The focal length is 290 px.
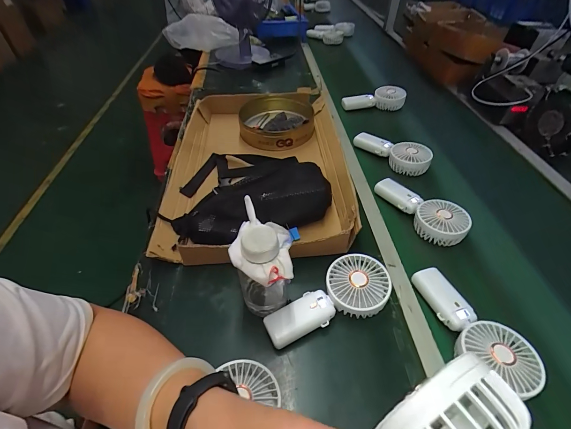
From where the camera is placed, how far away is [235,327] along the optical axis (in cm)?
41.0

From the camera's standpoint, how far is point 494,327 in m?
0.381

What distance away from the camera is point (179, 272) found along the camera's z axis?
46.4cm

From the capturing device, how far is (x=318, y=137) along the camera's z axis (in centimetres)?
70.9

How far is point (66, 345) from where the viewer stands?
0.860ft

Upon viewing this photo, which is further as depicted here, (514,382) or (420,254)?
(420,254)

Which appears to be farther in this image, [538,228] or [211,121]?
[211,121]

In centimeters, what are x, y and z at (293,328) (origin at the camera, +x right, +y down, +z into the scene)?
(1.1, 15.0, 38.3)

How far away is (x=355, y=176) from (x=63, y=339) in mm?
593

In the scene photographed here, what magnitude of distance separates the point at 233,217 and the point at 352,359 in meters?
0.271

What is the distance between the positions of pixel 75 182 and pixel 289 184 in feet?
5.501

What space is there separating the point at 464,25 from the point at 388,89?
0.533 metres

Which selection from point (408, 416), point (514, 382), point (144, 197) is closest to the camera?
point (408, 416)

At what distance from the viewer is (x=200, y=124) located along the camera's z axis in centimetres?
72.5

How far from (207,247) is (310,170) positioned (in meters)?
0.234

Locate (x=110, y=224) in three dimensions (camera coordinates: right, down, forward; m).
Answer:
(-1.017, 0.059, 1.694)

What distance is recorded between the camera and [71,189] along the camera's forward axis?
5.501ft

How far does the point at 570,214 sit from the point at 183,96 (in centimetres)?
122.5

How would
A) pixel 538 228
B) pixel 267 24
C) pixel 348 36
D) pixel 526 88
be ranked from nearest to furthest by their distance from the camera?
pixel 538 228, pixel 526 88, pixel 267 24, pixel 348 36

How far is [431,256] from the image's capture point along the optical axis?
53.2 cm

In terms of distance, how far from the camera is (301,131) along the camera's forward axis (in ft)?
2.247

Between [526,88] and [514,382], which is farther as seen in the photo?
[526,88]

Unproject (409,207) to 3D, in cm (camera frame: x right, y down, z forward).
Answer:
(23.6, -1.3, 55.5)
